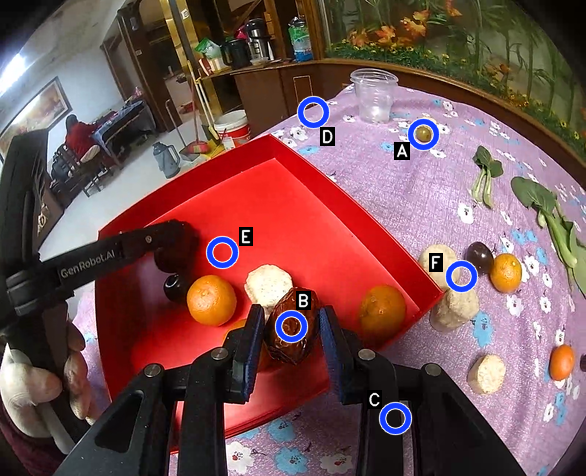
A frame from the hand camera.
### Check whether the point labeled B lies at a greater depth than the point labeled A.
no

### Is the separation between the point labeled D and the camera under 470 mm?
yes

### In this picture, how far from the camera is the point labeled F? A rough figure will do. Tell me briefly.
The depth is 146 mm.

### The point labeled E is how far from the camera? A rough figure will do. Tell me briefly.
Looks like 190 mm.

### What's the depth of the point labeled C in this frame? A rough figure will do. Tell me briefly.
Approximately 45 mm.

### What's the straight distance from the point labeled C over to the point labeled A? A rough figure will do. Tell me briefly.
Estimated: 341 mm.

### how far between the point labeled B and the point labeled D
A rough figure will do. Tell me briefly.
Somewhere around 365 mm.

